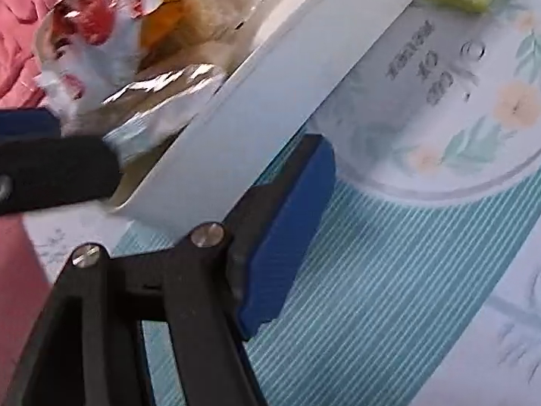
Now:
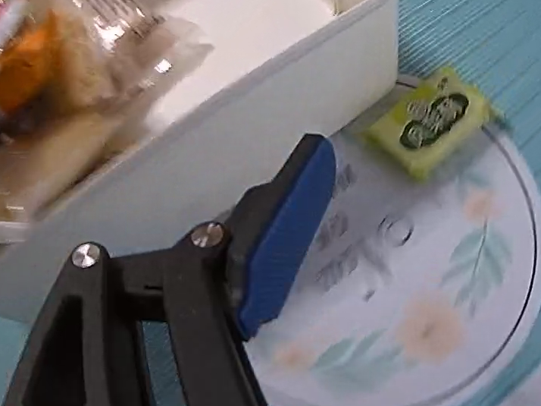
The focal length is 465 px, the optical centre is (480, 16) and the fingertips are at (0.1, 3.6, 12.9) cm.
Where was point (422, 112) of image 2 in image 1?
out of view
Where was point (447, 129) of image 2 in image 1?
out of view
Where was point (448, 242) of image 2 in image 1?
[511, 48]
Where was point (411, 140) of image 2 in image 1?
out of view
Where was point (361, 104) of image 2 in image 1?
out of view
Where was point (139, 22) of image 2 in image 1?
out of view
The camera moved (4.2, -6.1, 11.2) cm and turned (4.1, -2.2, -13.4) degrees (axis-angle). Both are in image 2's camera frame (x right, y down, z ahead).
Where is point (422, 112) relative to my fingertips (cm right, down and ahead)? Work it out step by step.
Match in image 1: out of view, so can't triangulate
Depth by eye ~ 24.5 cm
Right of the camera = (x - centre x) * depth / focal length = (422 - 480) * 24.5 / 465 = -3.1 cm
Down from the camera = (y - centre y) * depth / focal length = (112 - 16) * 24.5 / 465 = 5.1 cm
Offset = (right, down, depth) - fingertips = (-3.1, 5.1, 24.5) - (0.1, 3.6, 12.9) = (-3.2, 1.5, 11.6) cm
Between the fingers? no
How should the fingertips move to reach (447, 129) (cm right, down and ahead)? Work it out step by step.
Match in image 1: out of view, so can't triangulate
Depth by eye ~ 23.7 cm
Right of the camera = (x - centre x) * depth / focal length = (447 - 480) * 23.7 / 465 = -1.7 cm
Down from the camera = (y - centre y) * depth / focal length = (129 - 16) * 23.7 / 465 = 5.8 cm
Offset = (right, down, depth) - fingertips = (-1.7, 5.8, 23.7) - (0.1, 3.6, 12.9) = (-1.8, 2.2, 10.8) cm
Between the fingers? no
